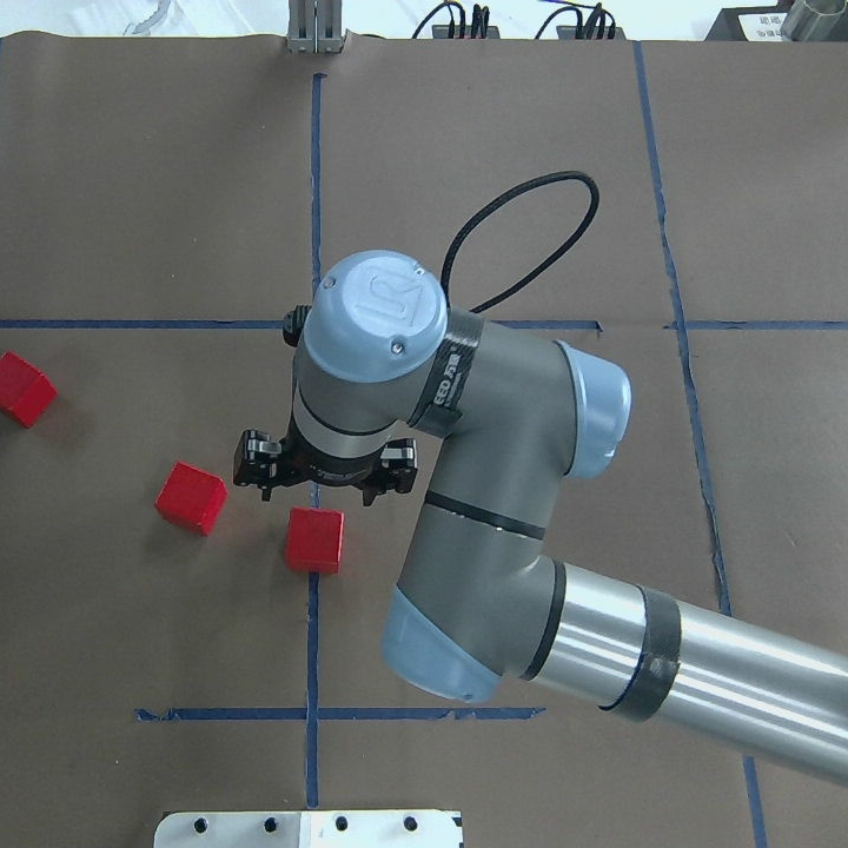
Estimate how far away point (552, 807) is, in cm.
73.1
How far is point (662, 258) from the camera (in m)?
0.933
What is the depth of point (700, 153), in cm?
98.1
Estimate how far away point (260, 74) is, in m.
1.020
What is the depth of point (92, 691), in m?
0.761
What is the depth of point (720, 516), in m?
0.824
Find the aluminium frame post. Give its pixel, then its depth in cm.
(312, 26), 99.2 cm
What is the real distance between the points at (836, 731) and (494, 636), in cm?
19.5
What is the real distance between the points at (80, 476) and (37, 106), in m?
0.472
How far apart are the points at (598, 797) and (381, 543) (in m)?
0.298
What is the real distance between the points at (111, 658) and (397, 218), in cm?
56.4
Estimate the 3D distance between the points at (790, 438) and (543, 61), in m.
0.542
